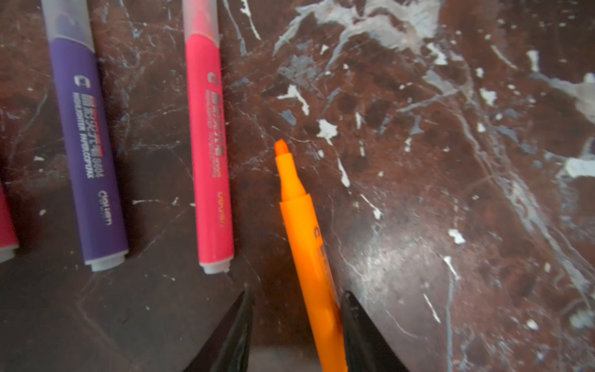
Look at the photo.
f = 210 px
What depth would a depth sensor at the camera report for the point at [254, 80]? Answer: 0.106 m
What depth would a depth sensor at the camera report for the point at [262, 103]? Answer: 0.106 m
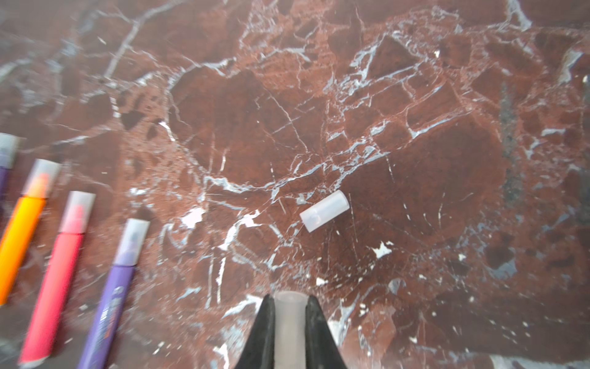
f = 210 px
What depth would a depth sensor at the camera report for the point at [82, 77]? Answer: 0.249 m
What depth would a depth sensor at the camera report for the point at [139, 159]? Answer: 0.207 m
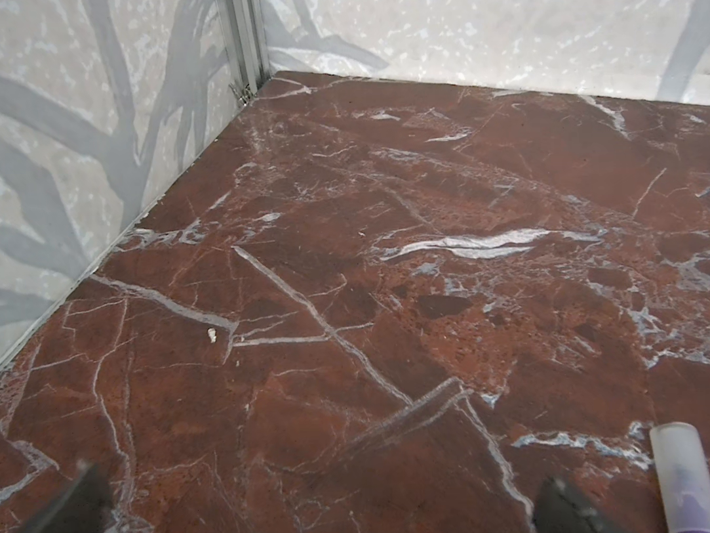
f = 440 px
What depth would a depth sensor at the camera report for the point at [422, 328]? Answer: 0.228 m
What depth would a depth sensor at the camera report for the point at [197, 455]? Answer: 0.187 m
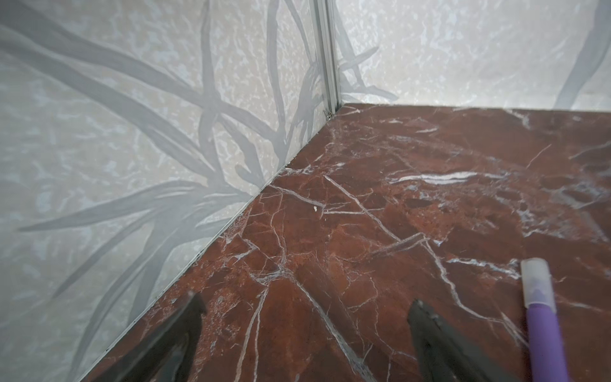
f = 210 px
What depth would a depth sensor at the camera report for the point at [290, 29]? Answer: 0.392 m
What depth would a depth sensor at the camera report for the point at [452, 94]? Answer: 0.396 m
